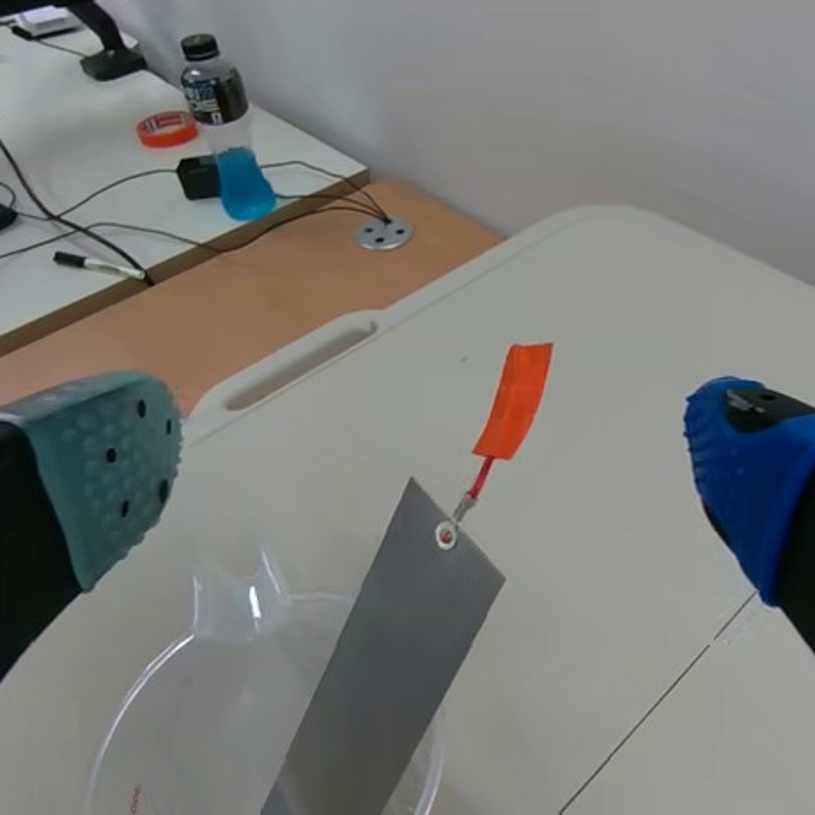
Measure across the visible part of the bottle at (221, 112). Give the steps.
Physical span: about 22.6 cm
Edges: (196, 36), (256, 217)
Span in pixels = sqrt((256 - 196)^2 + (217 - 36)^2) = 191 px
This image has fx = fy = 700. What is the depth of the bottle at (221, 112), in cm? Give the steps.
Distance from the camera = focal length * physical span / span in pixels = 700 * 22.6 / 191 = 82.8 cm
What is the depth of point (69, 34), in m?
1.49
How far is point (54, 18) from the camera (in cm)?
152.8
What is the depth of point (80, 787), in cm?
25.6
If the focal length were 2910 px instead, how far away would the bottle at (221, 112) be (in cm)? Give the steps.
Distance from the camera = focal length * physical span / span in pixels = 2910 * 22.6 / 191 = 344.3 cm
